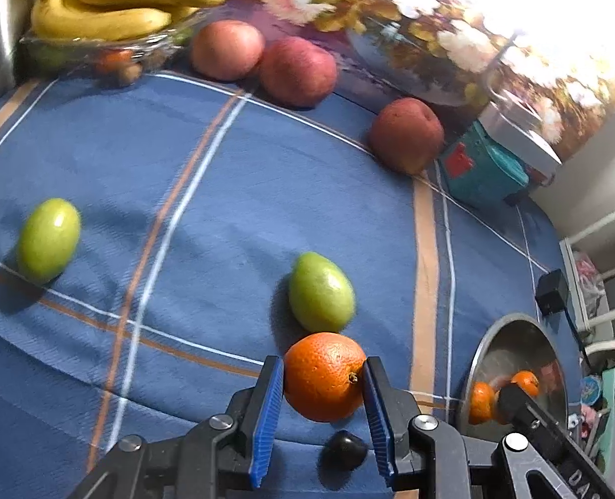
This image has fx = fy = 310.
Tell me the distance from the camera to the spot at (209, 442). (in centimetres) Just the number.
6.4
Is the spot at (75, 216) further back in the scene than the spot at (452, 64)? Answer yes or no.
No.
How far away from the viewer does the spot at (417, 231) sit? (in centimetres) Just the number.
27.5
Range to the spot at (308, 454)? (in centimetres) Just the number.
15.7
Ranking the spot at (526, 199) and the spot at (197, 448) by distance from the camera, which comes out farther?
spot at (526, 199)
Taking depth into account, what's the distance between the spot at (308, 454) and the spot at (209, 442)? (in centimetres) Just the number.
12.3
